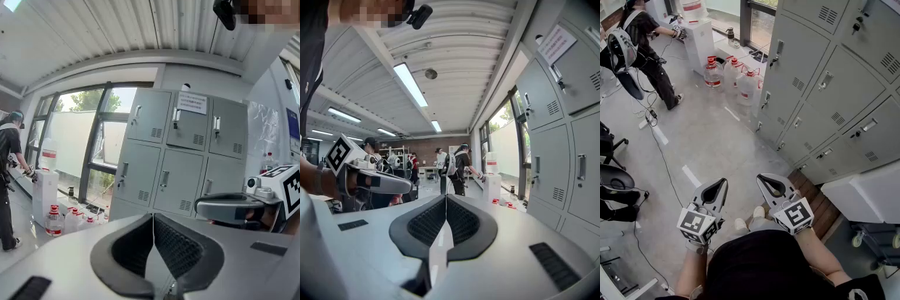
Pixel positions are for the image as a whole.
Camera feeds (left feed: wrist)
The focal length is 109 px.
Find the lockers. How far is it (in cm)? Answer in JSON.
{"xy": [170, 159], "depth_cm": 73.4}
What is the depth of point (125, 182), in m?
0.78
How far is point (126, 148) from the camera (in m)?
0.80
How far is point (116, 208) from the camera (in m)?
0.78
